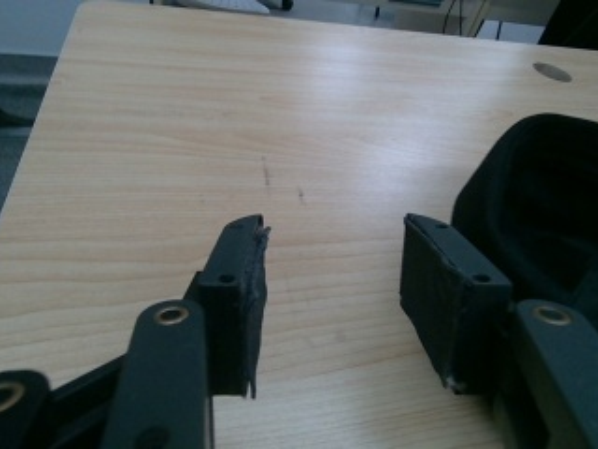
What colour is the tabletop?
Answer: The tabletop is a light tan, wood-grain colour.
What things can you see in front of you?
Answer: I can see my two gripper fingers, a wooden-looking table with a round hole in its top, and a dark fabric item on the right.
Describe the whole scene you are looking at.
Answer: My open gripper is over a table with a wood-grain top that has a couple of small dark marks on it. A dark, soft-looking item sits at the right edge, partly behind one of my fingers, and there is a round hole near the table's far right corner. Beyond the table, parts of a room with some cables are visible.
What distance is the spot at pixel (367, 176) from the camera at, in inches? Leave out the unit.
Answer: 11.5
